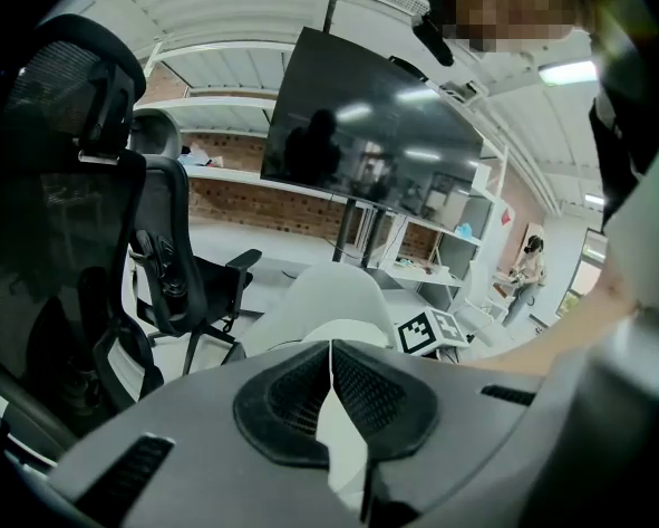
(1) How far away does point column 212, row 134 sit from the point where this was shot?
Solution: 1097 mm
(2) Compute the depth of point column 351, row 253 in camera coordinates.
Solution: 1398 mm
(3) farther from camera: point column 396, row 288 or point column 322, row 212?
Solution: Point column 322, row 212
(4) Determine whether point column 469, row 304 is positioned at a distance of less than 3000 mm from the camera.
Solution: Yes
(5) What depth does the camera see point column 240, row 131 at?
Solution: 1094 mm
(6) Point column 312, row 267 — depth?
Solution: 522 mm
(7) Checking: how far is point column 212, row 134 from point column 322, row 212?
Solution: 1283 mm
